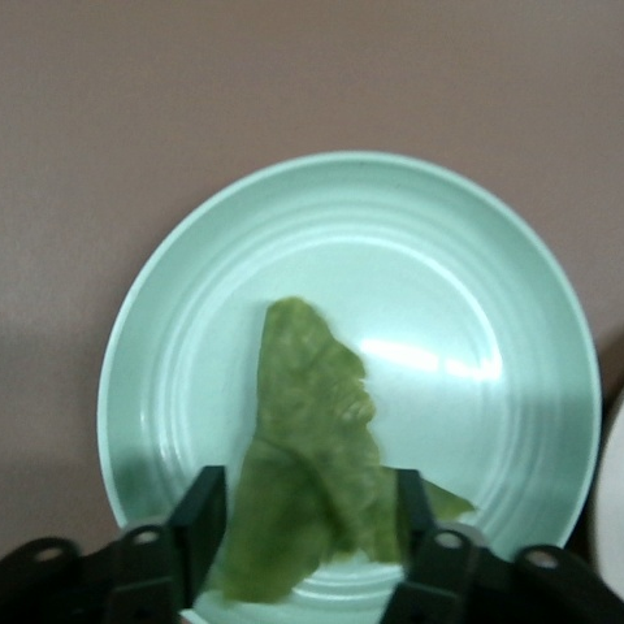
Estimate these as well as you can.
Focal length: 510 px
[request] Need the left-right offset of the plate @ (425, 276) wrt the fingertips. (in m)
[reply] 0.047 to the right
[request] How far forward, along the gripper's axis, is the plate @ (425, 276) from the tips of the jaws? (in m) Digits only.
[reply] 0.065
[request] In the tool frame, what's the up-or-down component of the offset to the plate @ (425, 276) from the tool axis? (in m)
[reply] 0.075 up
